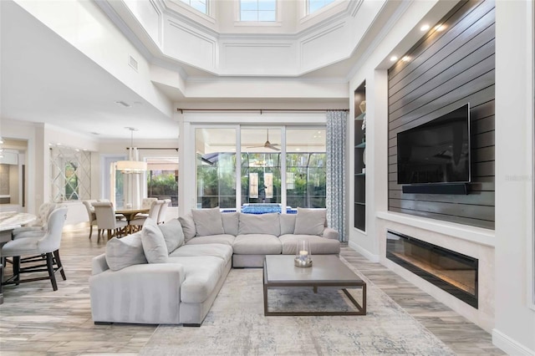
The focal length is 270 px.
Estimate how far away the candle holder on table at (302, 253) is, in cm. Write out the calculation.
Endpoints: (303, 239), (303, 267)
Real size ≈ 30.6 cm
Size in pixels = 267 - 239 = 28 px
Depth = focal length × real size / size in pixels = 270 × 30.6 / 28 = 295.1 cm
